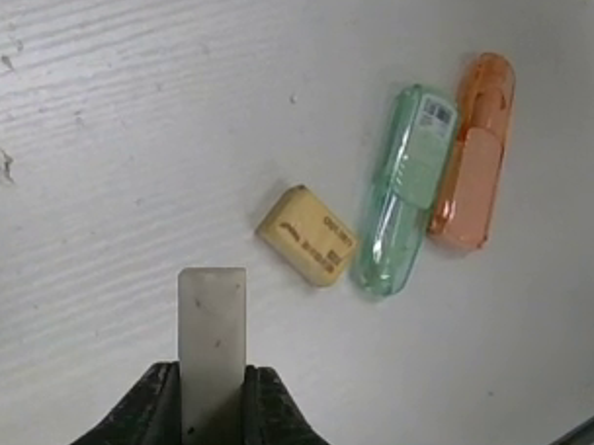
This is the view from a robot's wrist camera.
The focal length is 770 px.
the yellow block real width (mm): 24
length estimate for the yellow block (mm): 35
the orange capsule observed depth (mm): 307
